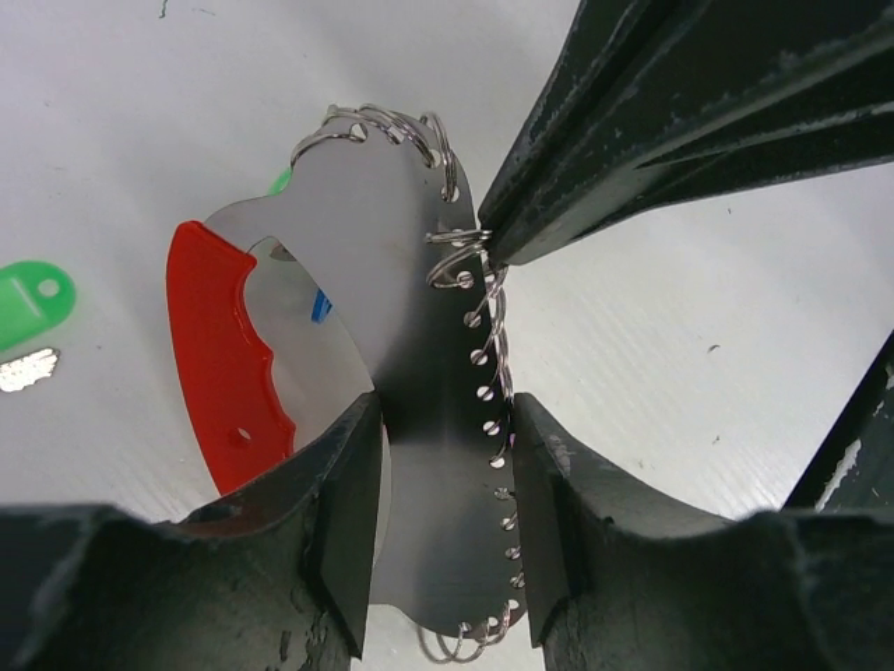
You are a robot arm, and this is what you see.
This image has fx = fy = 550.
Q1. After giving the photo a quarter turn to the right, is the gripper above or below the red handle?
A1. below

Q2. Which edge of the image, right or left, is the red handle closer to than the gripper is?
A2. left

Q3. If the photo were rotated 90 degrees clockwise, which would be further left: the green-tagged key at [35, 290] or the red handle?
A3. the red handle

